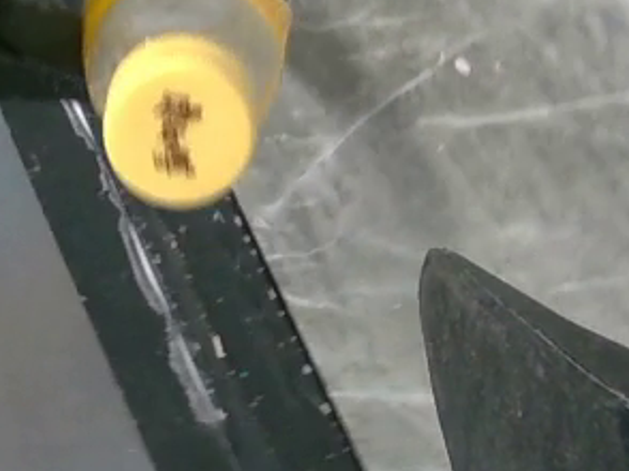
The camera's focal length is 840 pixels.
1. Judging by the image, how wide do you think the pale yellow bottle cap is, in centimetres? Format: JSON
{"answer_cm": 2.8}
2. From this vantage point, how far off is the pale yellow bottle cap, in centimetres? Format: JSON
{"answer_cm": 15.6}
